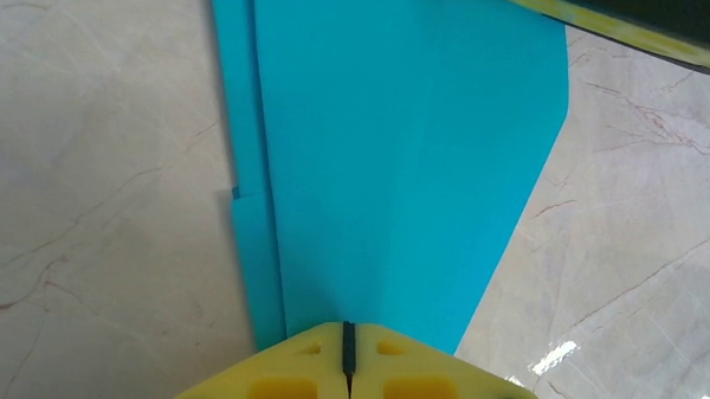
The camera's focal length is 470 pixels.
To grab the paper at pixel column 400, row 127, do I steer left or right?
right
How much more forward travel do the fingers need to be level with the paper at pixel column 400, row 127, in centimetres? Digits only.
2.4
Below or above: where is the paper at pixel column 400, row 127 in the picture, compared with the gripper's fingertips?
above
